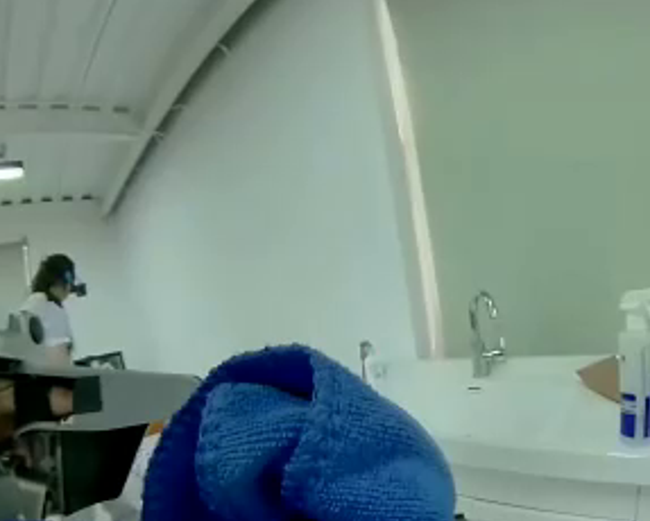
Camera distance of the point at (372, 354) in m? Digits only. 1.20
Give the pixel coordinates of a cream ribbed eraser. Not in this picture
